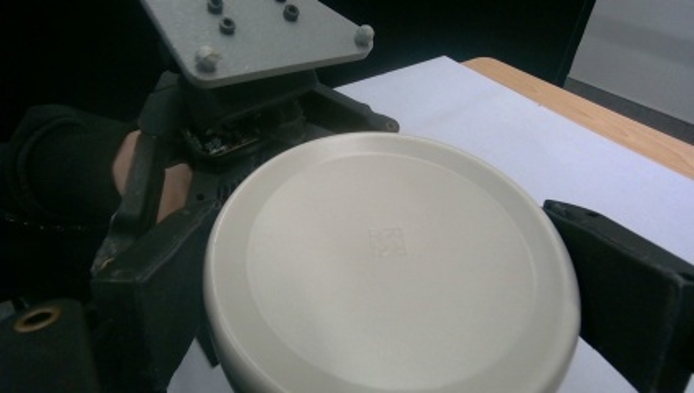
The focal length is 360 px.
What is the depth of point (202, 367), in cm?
25.0
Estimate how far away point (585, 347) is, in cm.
24.2
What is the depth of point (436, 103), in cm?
48.9
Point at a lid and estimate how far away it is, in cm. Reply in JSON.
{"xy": [392, 280], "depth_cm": 7.3}
